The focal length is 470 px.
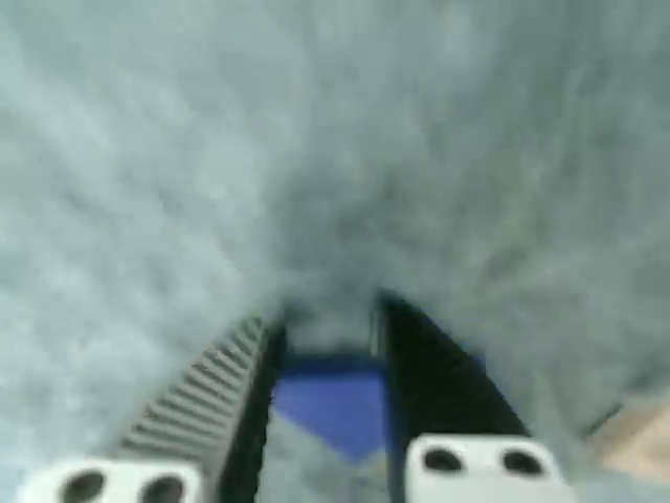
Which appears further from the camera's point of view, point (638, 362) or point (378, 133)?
point (638, 362)

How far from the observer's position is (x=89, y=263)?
0.11 metres

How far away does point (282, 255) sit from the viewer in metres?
0.11

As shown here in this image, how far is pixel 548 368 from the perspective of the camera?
0.12m

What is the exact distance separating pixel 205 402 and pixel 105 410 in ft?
0.20

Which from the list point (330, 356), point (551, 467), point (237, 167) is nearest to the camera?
point (551, 467)

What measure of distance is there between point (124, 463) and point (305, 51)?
0.07 m

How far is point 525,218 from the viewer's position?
0.10 metres

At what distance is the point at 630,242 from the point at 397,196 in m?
0.05

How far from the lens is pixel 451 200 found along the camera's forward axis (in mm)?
99

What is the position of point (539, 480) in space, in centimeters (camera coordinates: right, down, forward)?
(3.1, 3.4, 7.1)

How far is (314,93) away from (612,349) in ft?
0.33

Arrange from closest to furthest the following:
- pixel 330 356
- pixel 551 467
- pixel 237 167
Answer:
pixel 551 467, pixel 237 167, pixel 330 356

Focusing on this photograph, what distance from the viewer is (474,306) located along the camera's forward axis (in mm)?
114

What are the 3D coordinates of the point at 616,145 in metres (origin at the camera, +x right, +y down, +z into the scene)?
(0.056, -0.021, 0.094)

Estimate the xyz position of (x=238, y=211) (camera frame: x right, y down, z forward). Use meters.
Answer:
(-0.020, -0.009, 0.100)

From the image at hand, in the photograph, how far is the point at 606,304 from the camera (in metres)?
0.11

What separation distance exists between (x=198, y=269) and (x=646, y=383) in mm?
122

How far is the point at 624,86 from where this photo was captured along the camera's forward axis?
8.8 centimetres

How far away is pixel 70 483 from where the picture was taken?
0.229 feet

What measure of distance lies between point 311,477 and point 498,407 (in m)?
0.08

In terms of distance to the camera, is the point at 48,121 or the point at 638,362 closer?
the point at 48,121
